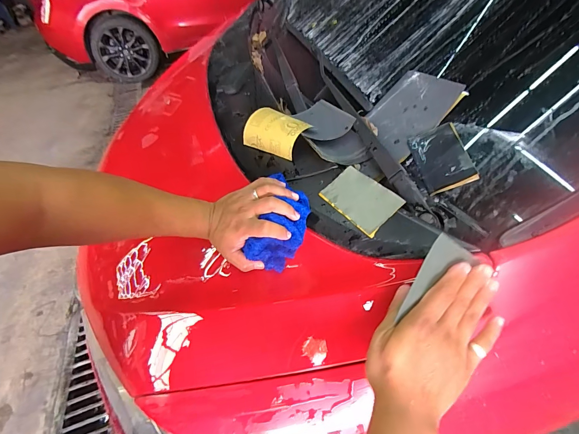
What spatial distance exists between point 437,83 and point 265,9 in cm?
105.6

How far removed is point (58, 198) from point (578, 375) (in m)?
0.671

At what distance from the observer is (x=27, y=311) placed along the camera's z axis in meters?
1.646

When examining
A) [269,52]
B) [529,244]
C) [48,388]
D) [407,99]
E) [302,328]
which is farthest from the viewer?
[48,388]

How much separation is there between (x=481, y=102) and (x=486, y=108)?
0.016 m

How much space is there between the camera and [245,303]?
1.497ft

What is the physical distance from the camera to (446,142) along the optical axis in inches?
19.04

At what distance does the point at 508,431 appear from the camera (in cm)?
45.2

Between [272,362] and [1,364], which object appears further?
[1,364]

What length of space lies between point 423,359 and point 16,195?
0.423 metres

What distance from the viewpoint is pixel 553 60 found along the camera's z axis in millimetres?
448

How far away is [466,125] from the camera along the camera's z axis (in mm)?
484

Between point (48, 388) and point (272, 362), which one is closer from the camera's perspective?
point (272, 362)

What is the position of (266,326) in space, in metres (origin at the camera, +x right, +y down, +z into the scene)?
(-0.033, 0.156, 0.438)

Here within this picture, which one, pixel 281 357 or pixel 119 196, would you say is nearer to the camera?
pixel 119 196

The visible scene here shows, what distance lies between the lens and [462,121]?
19.36 inches

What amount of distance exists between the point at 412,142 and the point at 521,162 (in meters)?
0.158

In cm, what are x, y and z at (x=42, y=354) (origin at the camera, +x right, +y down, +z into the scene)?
(-119.0, 66.1, 148.3)

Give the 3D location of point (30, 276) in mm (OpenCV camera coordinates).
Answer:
(-1531, 352, 1824)

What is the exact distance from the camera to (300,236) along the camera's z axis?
1.523ft

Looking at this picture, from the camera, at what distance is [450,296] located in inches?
12.98

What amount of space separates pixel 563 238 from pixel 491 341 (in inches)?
5.49

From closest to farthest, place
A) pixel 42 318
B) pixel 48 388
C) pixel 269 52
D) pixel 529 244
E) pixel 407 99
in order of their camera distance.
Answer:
pixel 529 244, pixel 407 99, pixel 269 52, pixel 48 388, pixel 42 318
